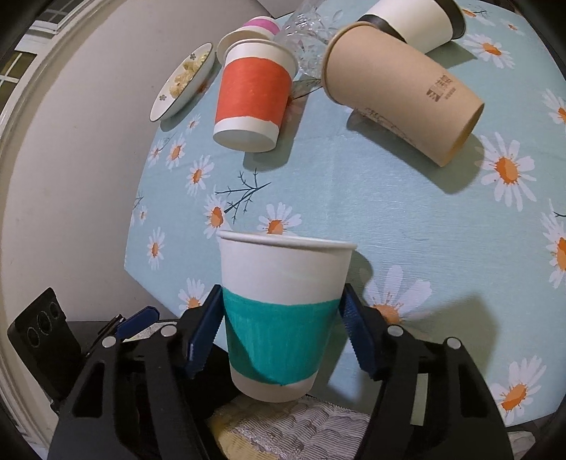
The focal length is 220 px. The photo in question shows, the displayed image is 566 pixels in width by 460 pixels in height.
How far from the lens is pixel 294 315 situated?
0.087 meters

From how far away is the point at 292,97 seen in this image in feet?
0.606

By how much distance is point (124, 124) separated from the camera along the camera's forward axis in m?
0.513

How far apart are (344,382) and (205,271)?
0.164 meters

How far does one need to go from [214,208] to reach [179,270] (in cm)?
9.0

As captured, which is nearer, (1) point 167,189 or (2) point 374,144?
(2) point 374,144

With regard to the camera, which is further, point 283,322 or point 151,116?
point 151,116

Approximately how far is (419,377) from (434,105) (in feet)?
0.494

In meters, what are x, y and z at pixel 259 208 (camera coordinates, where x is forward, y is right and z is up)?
(0.183, -0.018, 0.023)

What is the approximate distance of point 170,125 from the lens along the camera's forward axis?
0.353 meters

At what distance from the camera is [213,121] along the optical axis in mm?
257

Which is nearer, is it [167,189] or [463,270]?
[463,270]

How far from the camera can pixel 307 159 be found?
16.4 centimetres

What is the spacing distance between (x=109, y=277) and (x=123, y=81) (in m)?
0.677

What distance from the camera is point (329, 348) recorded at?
130 millimetres

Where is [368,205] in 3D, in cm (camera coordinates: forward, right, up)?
(13.2, 5.7, 1.9)

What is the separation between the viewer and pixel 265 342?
8.9 centimetres

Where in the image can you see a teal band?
[283,311]
